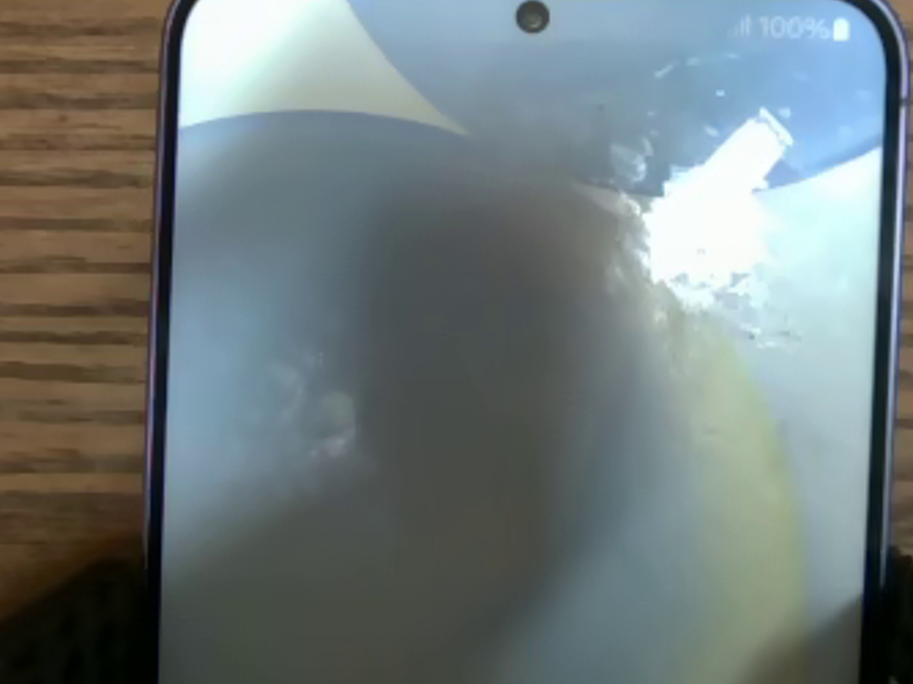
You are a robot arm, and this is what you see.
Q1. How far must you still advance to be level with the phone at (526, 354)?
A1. 0.6 centimeters or so.

